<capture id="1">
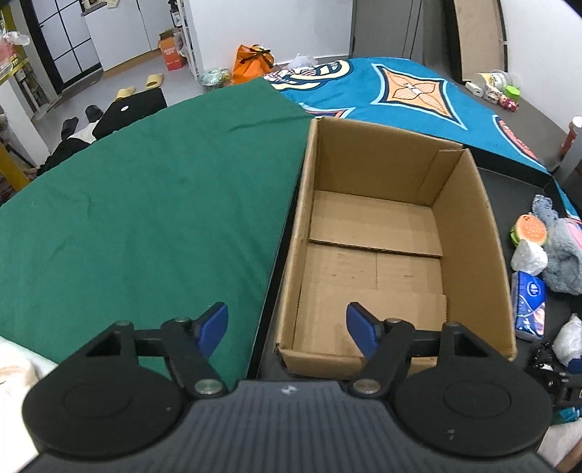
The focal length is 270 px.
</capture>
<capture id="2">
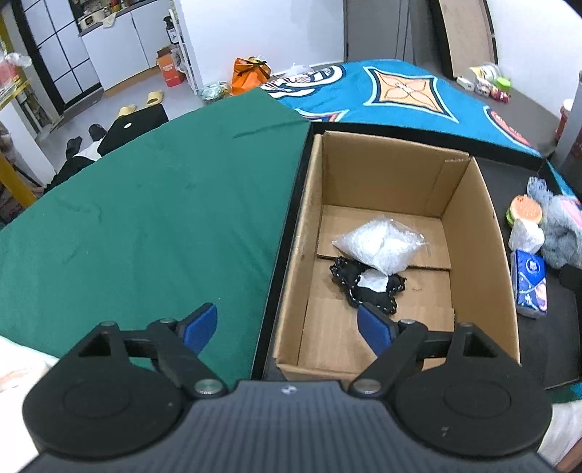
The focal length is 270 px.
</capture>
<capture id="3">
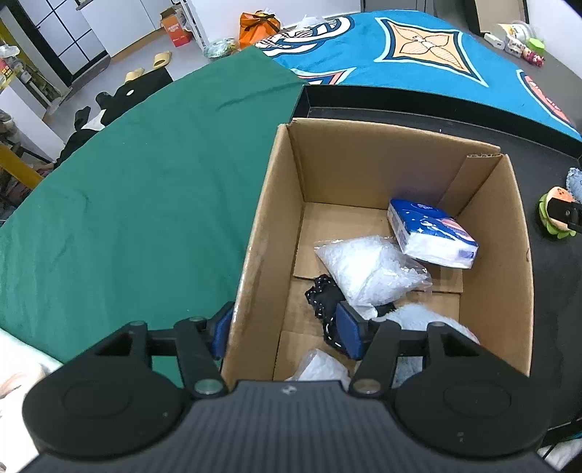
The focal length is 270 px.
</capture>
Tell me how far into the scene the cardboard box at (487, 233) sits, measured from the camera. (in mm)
147
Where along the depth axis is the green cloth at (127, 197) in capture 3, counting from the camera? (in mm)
312
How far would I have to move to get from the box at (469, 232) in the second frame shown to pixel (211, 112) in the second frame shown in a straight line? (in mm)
470
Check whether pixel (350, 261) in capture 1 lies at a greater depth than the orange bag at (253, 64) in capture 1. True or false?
false
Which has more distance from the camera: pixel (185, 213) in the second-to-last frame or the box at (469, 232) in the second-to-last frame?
pixel (185, 213) in the second-to-last frame
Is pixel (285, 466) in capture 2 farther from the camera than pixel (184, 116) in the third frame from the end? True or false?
false
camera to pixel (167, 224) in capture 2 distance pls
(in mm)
326
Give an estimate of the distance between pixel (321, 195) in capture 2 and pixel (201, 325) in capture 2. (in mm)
174
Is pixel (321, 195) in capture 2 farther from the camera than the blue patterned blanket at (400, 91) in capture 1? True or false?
false
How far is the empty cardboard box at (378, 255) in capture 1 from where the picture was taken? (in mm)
248
